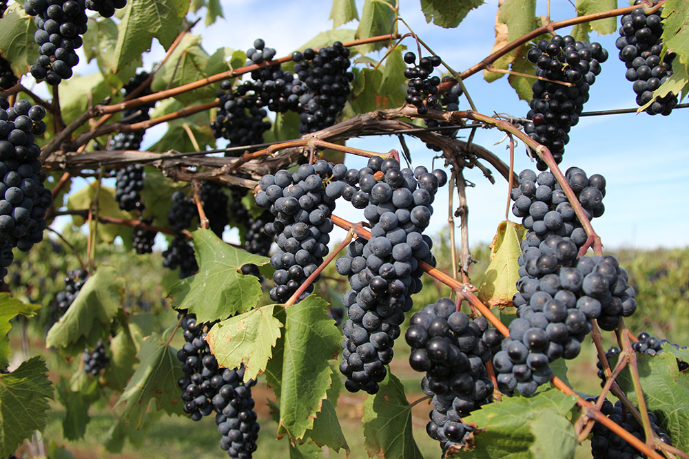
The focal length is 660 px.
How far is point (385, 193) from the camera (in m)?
0.521
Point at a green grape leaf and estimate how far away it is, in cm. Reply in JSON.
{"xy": [302, 363], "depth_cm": 56.7}
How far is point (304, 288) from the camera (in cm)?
56.5
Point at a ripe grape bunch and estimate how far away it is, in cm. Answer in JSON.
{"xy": [382, 260], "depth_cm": 51.3}
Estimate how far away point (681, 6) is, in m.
0.555
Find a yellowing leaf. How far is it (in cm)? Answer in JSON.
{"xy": [502, 266], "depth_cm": 55.7}
